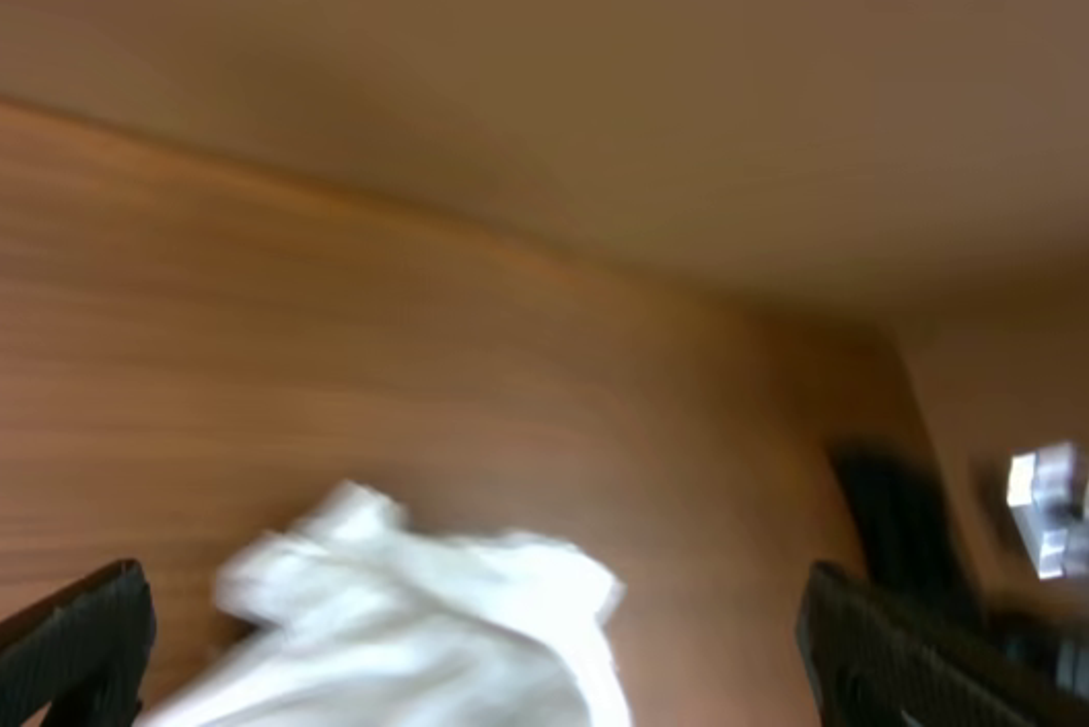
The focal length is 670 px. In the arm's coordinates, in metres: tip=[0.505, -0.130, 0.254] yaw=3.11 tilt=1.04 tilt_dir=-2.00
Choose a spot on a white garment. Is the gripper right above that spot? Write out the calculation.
White garment: at (441, 633)
Going straight down, the gripper lands at: (147, 653)
Offset right in the image ≈ 0.149 m
Offset up in the image ≈ 0.017 m
Image right, in the arm's axes = (cos(yaw), sin(yaw)) = (cos(3.11), sin(3.11)) = (-1.000, 0.032)
Image up, in the arm's axes = (-sin(yaw), cos(yaw)) = (-0.032, -1.000)
Move = offset right * image right + offset up * image up = 0.149 * (-1.000, 0.032) + 0.017 * (-0.032, -1.000) = (-0.150, -0.012) m
Goal = tip + move = (0.505, -0.130) + (-0.150, -0.012) = (0.355, -0.142) m
Distance to move = sqrt((-0.150)^2 + (-0.012)^2) = 0.150 m
Lined up (within 0.02 m)? 0.150 >= 0.02, so no
